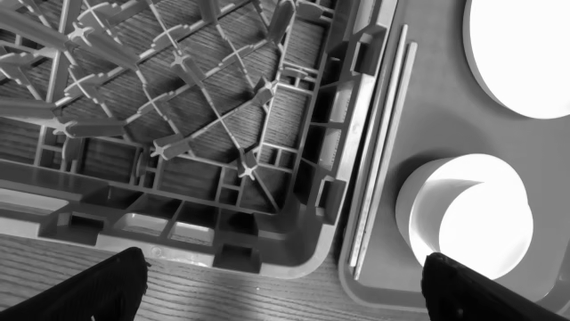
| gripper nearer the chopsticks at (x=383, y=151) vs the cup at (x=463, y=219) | the cup |
